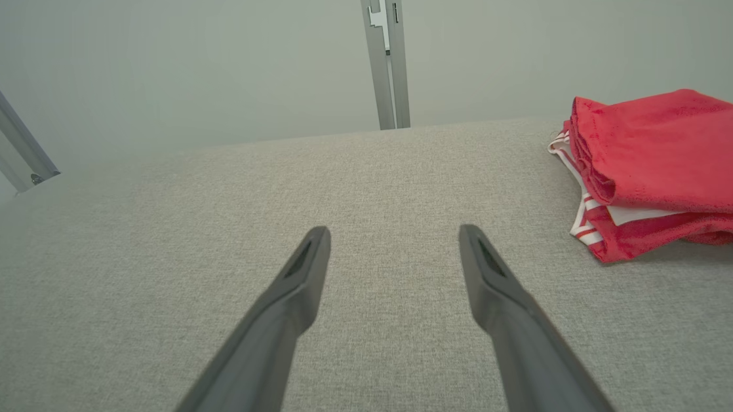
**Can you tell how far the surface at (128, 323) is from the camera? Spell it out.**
Twenty-four centimetres.

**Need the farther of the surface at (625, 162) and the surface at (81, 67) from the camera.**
The surface at (81, 67).

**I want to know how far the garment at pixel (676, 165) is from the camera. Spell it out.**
Twenty-one centimetres.

